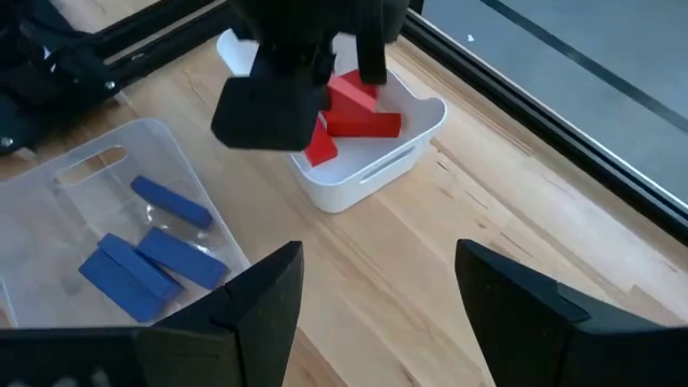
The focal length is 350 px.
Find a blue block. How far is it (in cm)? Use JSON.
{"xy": [154, 192], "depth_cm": 31.7}
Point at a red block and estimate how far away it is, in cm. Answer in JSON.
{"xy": [320, 151], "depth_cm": 35.5}
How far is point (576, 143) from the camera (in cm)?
36.9
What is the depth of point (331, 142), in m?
0.36
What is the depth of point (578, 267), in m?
0.33
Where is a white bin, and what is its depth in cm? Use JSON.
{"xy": [357, 177], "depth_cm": 27.8}
